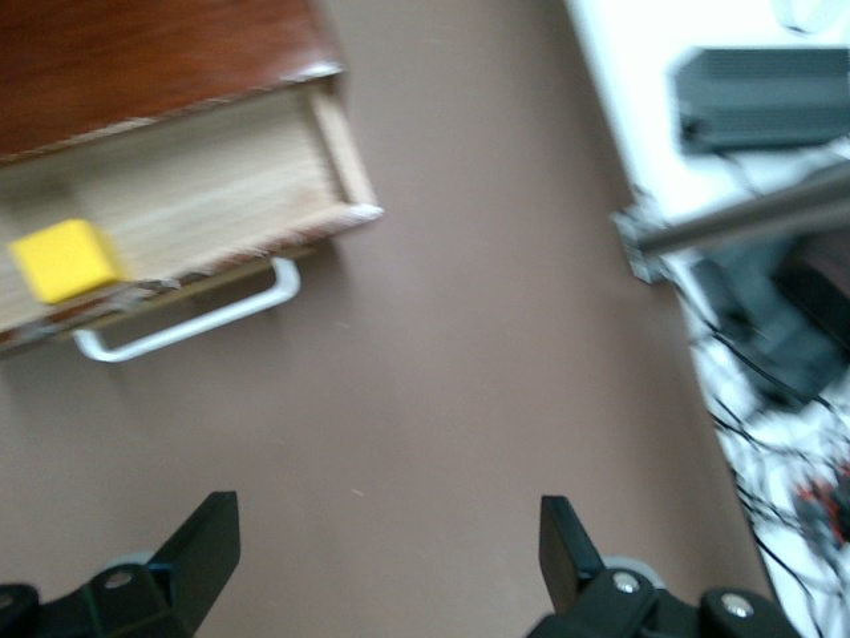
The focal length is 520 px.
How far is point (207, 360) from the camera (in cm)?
55.3
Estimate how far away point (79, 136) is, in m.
0.34
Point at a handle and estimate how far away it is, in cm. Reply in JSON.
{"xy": [287, 282], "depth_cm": 54.3}
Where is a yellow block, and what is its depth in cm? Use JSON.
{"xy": [67, 259], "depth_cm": 37.1}
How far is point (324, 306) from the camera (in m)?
0.58
